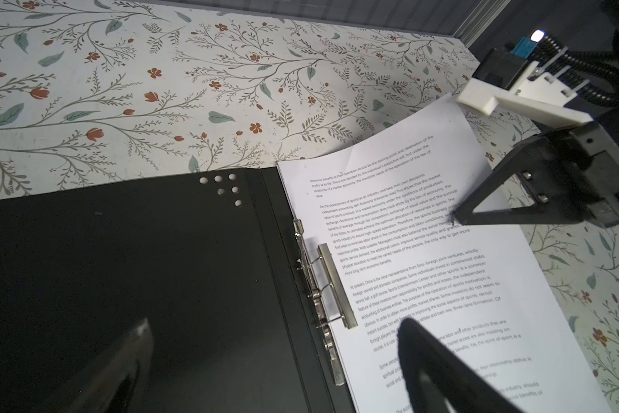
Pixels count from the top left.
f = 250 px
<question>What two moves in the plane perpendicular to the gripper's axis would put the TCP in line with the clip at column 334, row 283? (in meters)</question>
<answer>0.054 m right, 0.078 m down</answer>
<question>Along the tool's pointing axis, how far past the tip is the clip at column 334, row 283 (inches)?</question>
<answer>~3.9 in</answer>
